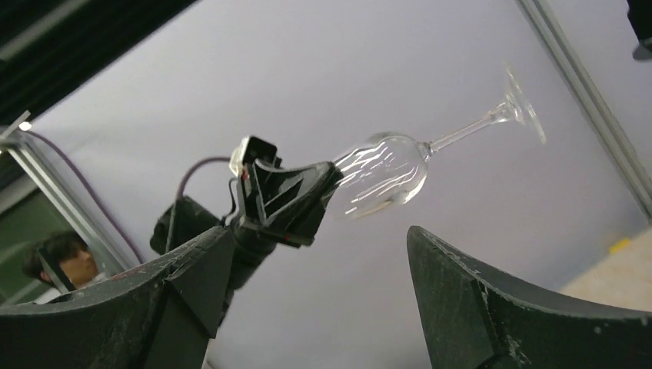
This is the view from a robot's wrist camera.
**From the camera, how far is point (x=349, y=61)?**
about 26.7 inches

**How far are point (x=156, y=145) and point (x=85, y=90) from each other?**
about 6.9 inches

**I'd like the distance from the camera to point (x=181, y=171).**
about 27.1 inches

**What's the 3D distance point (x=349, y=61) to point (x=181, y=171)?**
about 16.2 inches

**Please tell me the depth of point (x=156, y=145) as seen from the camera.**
about 26.8 inches

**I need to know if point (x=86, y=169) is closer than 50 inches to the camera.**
yes

